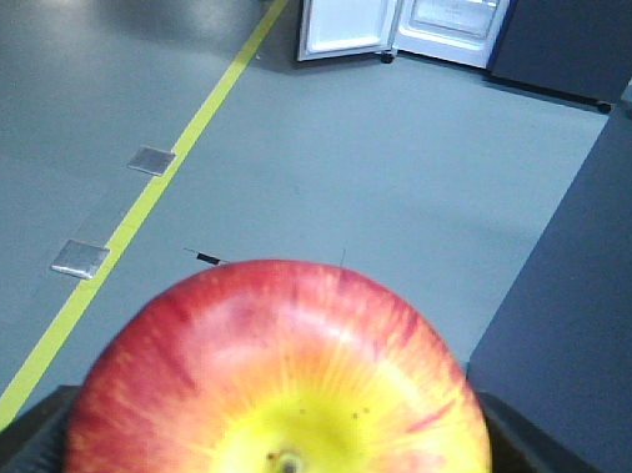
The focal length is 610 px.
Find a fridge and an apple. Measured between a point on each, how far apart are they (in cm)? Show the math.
Fridge: at (450, 30), depth ≈ 239.4 cm
Apple: at (277, 436), depth ≈ 10.0 cm
Offset across the image ≈ 119.9 cm
Depth offset = 239.4 - 10.0 = 229.4 cm
Total distance = √(offset across the image² + depth offset²) = √(119.9² + 229.4²) = 258.8 cm
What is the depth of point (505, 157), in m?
2.079
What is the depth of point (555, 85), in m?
2.303
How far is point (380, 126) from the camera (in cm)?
214.5
